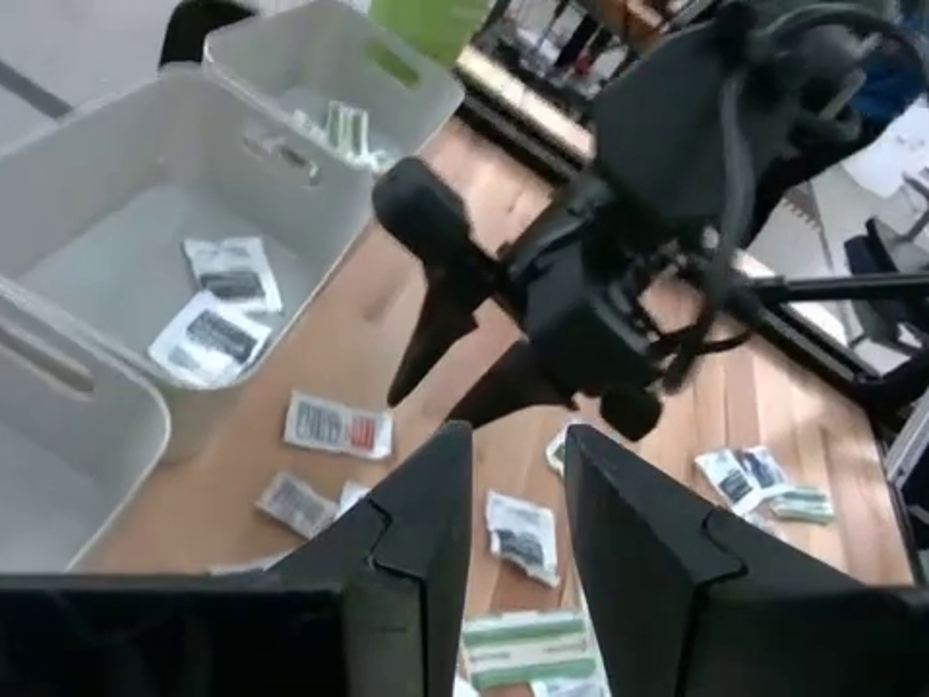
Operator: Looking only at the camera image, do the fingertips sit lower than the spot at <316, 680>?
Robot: no
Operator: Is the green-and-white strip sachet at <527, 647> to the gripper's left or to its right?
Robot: right
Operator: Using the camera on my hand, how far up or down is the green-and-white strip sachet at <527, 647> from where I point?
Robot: 209 millimetres down
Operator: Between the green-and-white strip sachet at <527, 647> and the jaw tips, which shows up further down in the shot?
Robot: the green-and-white strip sachet at <527, 647>
